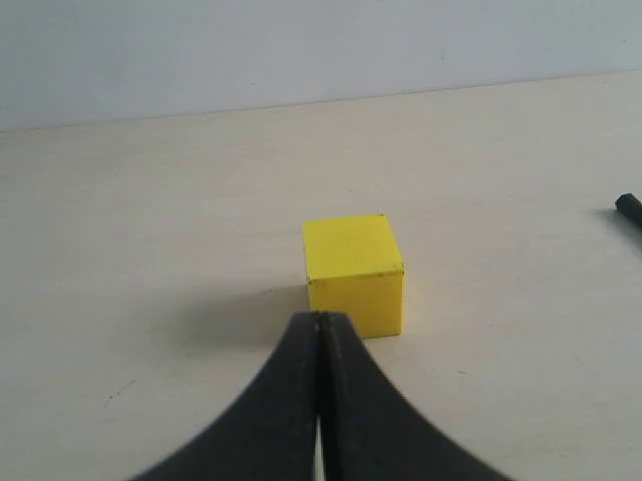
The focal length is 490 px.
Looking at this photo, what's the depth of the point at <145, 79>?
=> The point at <145, 79> sits about 0.627 m away.
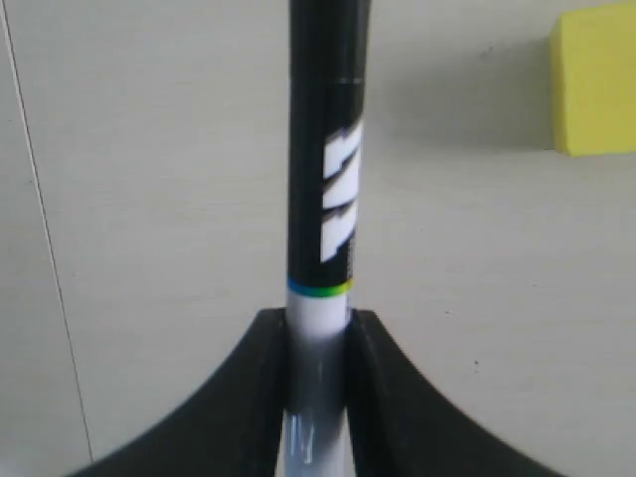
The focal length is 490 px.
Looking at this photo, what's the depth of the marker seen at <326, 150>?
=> The marker seen at <326, 150> sits about 0.091 m away.
